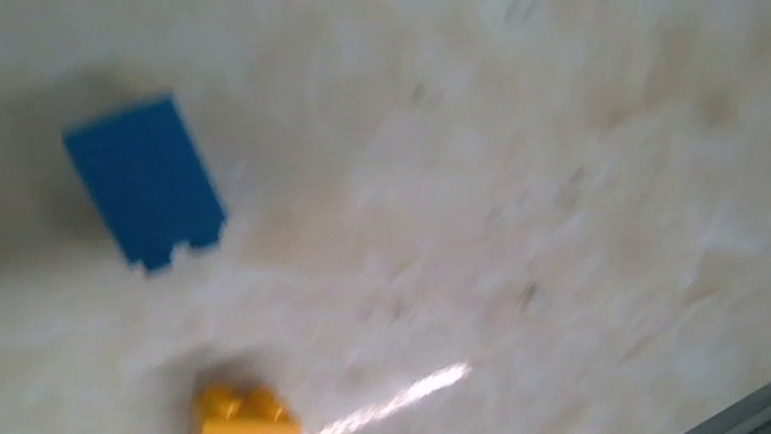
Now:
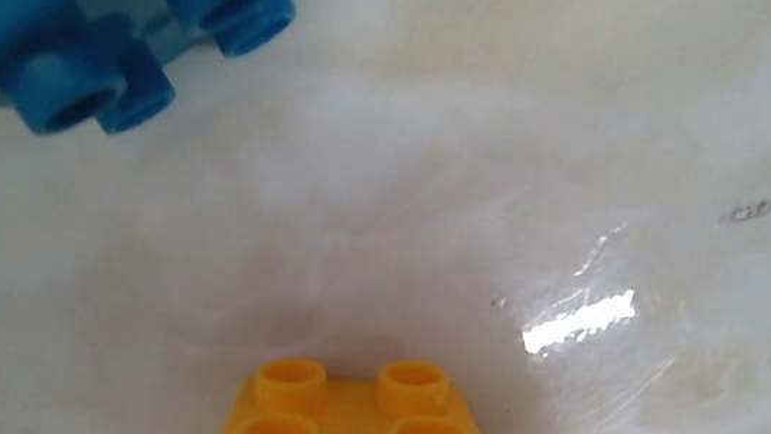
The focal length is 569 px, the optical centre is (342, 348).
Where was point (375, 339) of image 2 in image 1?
[233, 356]
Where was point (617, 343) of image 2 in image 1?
[325, 360]
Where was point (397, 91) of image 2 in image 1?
[245, 265]
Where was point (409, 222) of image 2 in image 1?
[248, 311]
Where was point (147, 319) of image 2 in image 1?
[137, 345]
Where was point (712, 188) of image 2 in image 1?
[353, 304]
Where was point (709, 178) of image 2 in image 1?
[351, 301]
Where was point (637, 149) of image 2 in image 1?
[327, 290]
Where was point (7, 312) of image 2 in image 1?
[73, 339]
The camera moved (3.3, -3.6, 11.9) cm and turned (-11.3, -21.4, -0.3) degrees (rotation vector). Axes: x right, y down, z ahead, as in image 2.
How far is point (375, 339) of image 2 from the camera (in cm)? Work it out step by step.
In image 1: (233, 356)
Lens distortion: small
Without the rotation = (233, 356) rotated by (11.3, 21.4, 0.3) degrees = (449, 241)
Parallax in y = 241 - 339 = -98 px
Pixels from centre = 241 - 348 = -107 px
Depth = (focal length · move down - pixels from centre · move ahead) / parallax = (569 · (-3.6) - (-107) · 11.9) / (-98) = (-2048.4 - (-1273.3)) / (-98) = -775.1 / (-98) = 7.9 cm
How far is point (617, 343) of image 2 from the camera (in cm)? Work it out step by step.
In image 1: (325, 360)
Lens distortion: small
Without the rotation = (325, 360) rotated by (11.3, 21.4, 0.3) degrees = (548, 243)
Parallax in y = 243 - 343 = -100 px
Pixels from centre = 243 - 348 = -105 px
Depth = (focal length · move down - pixels from centre · move ahead) / parallax = (569 · (-3.6) - (-105) · 11.9) / (-100) = (-2048.4 - (-1249.5)) / (-100) = -798.9 / (-100) = 8.0 cm
